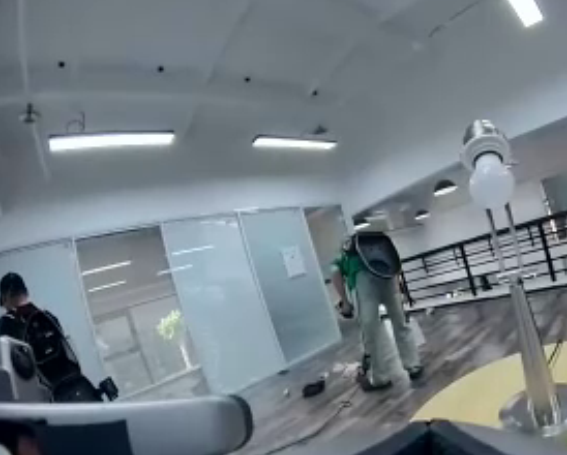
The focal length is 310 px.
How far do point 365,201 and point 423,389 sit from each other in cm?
413.5

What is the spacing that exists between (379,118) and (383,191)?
4.087 ft

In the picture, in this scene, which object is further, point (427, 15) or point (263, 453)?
point (427, 15)

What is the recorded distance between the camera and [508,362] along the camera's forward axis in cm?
55.0

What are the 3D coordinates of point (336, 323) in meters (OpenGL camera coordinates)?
(0.809, -1.599, -5.117)

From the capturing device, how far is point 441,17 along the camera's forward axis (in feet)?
10.276

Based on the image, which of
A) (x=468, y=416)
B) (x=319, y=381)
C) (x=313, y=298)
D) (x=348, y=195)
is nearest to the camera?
(x=468, y=416)

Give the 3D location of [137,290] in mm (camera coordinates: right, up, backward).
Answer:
(-1874, -736, -4169)

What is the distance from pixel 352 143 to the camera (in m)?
5.720

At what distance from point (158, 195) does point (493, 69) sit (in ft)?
15.721

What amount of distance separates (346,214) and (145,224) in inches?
134.48

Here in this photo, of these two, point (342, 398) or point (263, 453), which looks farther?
point (342, 398)

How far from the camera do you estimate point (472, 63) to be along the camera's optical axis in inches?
140.04

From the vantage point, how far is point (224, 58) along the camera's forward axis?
3817 mm

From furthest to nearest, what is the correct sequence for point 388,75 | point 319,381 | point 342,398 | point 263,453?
point 388,75 → point 319,381 → point 342,398 → point 263,453

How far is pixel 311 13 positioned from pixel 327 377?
3966mm

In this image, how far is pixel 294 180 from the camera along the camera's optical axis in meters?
5.673

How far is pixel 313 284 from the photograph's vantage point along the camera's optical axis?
5211 mm

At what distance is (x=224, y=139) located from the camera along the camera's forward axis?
5.286 meters

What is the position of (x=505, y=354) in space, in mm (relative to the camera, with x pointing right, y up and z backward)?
(1646, -998, -1858)

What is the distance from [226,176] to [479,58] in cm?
401.7

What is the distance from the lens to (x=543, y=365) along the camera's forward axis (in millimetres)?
303

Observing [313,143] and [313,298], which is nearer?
[313,143]
